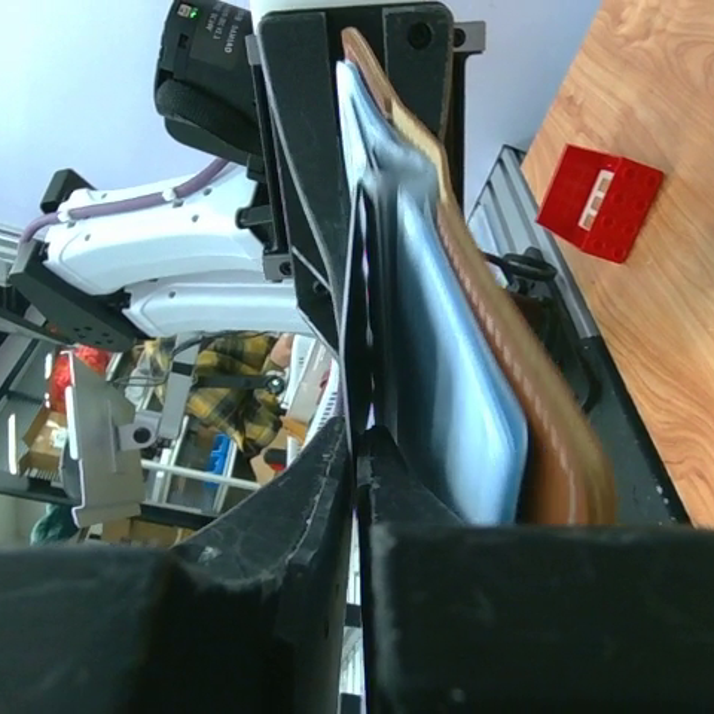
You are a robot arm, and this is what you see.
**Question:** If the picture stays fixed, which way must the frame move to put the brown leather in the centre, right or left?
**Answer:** Right.

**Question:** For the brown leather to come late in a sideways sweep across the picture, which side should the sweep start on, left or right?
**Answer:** Left.

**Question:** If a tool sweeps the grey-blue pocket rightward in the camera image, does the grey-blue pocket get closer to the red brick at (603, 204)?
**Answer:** Yes.

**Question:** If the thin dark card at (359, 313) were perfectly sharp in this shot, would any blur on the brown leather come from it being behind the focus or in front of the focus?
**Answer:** In front of the focus.

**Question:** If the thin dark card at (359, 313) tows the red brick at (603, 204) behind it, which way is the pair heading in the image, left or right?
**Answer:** Left.

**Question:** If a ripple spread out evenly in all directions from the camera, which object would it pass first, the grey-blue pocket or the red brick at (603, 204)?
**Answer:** The grey-blue pocket.

